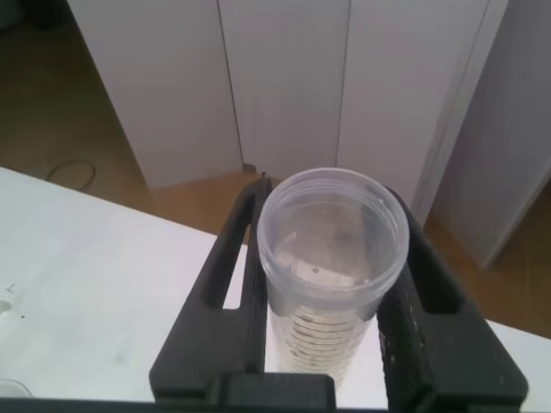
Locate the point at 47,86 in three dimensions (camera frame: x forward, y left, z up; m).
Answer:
(2.256, 1.357, 0.715)

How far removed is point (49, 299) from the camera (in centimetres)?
42.4

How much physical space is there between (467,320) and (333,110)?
1.18 meters

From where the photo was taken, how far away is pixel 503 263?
47.32 inches

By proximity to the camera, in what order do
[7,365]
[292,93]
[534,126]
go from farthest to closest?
[292,93], [534,126], [7,365]

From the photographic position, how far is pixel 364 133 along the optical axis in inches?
42.87

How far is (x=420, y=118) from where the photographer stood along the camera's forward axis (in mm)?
834

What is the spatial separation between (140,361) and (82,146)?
1.76 metres

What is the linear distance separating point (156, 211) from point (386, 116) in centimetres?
99.1

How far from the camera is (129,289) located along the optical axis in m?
0.42

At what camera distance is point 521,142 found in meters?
0.91

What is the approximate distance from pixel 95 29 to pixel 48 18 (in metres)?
2.33

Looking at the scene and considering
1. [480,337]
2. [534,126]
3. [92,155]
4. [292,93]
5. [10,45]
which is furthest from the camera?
[10,45]

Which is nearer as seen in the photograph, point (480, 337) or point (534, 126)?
point (480, 337)

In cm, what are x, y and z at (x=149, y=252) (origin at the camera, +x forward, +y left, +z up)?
(45.6, 15.2, -5.7)

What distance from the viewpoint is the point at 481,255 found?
3.890ft

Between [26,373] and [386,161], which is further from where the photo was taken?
[386,161]

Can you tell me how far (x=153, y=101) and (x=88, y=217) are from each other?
0.89m

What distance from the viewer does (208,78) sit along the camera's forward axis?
1279 millimetres

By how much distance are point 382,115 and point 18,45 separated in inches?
110.07

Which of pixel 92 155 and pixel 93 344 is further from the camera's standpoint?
pixel 92 155

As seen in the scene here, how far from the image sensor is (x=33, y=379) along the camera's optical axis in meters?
0.37

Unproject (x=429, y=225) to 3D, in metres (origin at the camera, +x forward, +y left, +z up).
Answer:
(1.321, -0.557, -0.068)
